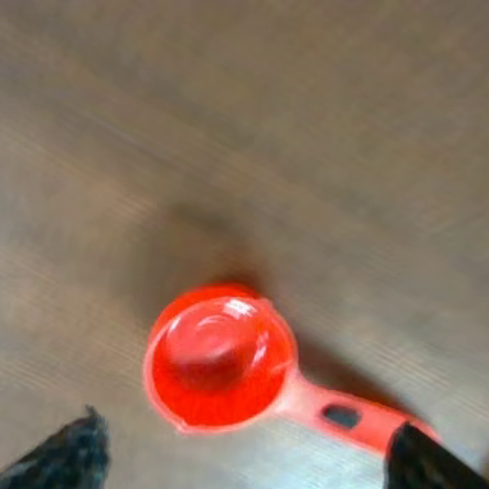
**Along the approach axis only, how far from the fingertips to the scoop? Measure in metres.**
Roughly 0.107 m.

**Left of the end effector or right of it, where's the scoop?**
Left.

